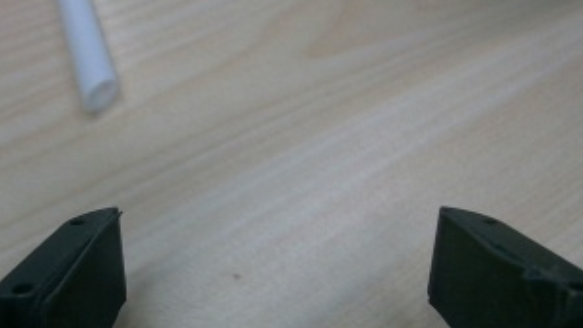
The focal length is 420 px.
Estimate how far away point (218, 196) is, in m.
0.124
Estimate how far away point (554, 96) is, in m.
0.153
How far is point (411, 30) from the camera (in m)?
0.167
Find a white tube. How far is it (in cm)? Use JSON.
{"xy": [96, 76], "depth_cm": 13.7}
